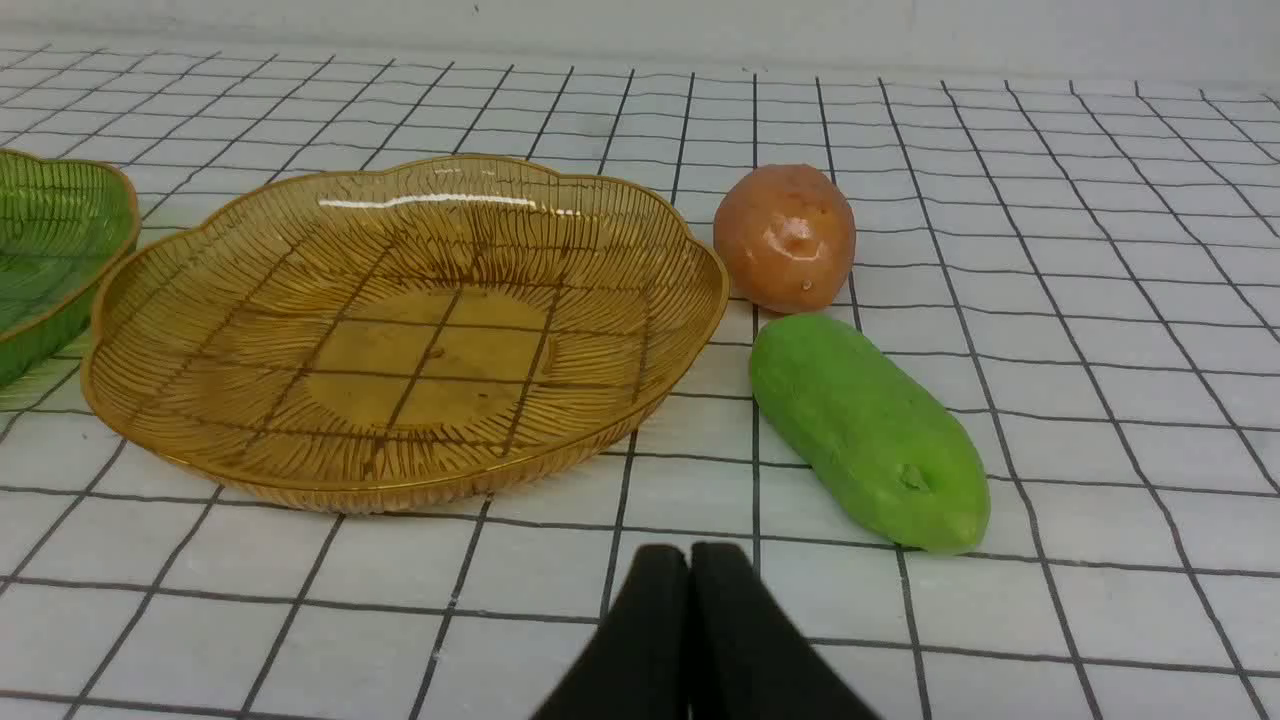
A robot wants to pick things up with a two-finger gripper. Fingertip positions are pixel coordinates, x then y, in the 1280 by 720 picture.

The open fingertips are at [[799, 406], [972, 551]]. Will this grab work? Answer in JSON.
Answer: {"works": false, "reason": "too_narrow"}

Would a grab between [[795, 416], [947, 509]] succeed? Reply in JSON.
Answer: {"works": false, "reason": "too_narrow"}

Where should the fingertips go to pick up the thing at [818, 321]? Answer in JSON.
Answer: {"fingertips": [[754, 474], [999, 470]]}

